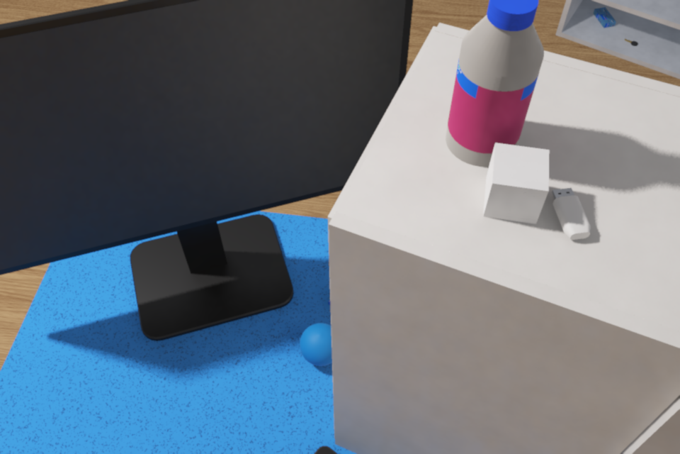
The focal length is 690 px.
1. Can you tell how far the plug located at column 571, row 213 is from the camera? Report lengths in m.
0.48 metres
2. Depth of the surface at column 37, row 272 from the viewer? Report lengths in m.
1.79 metres
3. distance camera the ball located at column 316, row 344
Report lengths in m.
0.90 metres
4. distance the monitor located at column 188, row 138 and the plug located at column 571, row 213
Report lengths in m.
0.46 metres
